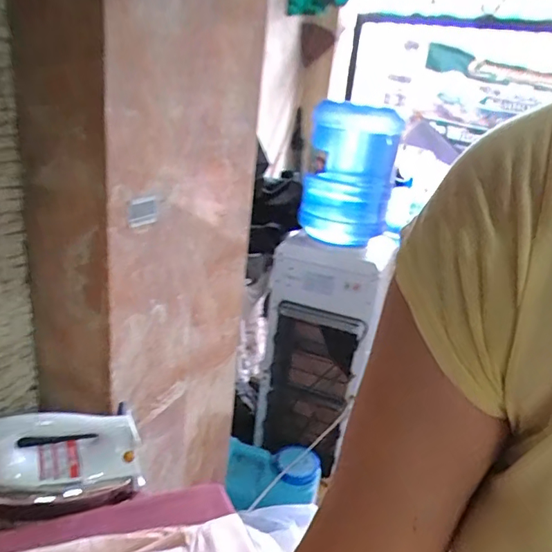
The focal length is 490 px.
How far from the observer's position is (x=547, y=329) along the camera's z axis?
200 millimetres

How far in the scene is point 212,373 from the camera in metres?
1.042

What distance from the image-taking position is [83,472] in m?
0.631

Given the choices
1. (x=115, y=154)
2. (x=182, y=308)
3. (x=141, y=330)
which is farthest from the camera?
(x=182, y=308)

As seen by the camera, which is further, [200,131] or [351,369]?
[351,369]

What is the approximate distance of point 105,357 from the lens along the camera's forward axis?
723 millimetres

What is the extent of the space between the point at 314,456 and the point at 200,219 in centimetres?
79.1

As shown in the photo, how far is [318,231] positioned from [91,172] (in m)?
0.874

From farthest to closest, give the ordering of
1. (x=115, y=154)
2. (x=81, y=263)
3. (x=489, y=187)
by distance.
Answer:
(x=81, y=263) → (x=115, y=154) → (x=489, y=187)

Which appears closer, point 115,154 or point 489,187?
point 489,187

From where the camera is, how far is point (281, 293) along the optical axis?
1.466m

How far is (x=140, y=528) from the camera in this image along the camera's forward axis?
0.580 m

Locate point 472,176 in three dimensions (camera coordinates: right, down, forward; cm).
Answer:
(8.6, -4.4, 21.7)

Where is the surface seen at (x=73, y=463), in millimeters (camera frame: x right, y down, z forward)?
(-260, 242, 632)

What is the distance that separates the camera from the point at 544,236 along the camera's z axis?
0.650 ft

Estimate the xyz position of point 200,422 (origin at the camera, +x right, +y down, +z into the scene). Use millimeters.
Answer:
(-159, 311, 1041)

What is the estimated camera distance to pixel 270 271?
4.902 feet

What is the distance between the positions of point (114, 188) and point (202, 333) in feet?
1.282

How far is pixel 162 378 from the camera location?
2.846 ft

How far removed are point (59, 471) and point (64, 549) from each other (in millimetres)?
120

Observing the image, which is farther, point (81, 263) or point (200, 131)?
point (200, 131)

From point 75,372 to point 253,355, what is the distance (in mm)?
1219

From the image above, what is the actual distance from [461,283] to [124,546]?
0.508 m
